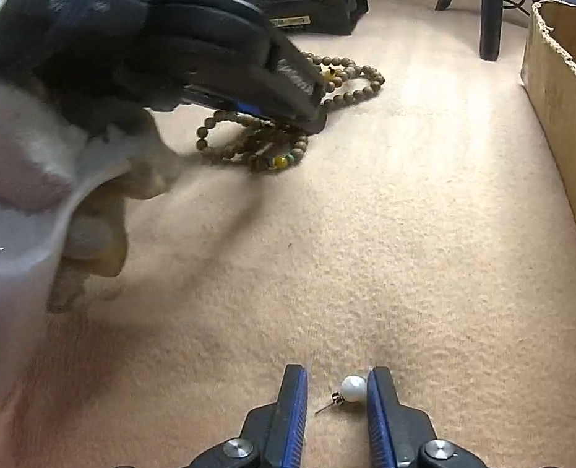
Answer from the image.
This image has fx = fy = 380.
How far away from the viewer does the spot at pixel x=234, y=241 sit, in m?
About 0.160 meters.
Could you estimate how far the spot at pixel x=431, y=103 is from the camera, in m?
About 0.203 meters.
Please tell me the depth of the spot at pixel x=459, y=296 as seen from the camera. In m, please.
About 0.123 meters.
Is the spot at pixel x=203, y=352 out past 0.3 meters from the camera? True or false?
False.
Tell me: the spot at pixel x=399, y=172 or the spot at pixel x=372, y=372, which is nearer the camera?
The spot at pixel x=372, y=372.
